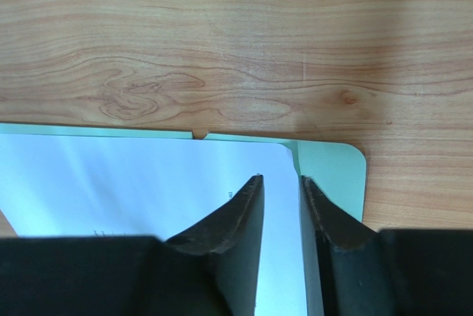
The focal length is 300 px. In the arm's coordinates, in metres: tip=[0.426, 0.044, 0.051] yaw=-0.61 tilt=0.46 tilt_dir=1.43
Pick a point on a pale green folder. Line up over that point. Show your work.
Pale green folder: pixel (331, 161)
Spot straight below the gripper: (292, 152)
Error right in the picture ≈ 0.023 m
Error up in the picture ≈ -0.003 m
Picture right, in the arm's axes = (cos(yaw), sin(yaw)) = (cos(-0.61), sin(-0.61)) = (0.820, -0.573)
Picture up, in the arm's axes = (-sin(yaw), cos(yaw)) = (0.573, 0.820)
Move = error right * picture right + error up * picture up = 0.023 * (0.820, -0.573) + (-0.003) * (0.573, 0.820) = (0.017, -0.016) m
New position = tip + move = (0.426, 0.044) + (0.017, -0.016) = (0.443, 0.028) m
Length of the move = sqrt(0.017^2 + (-0.016)^2) = 0.023 m
Lined up to begin with (within 0.02 m)? 0.023 >= 0.02, so no
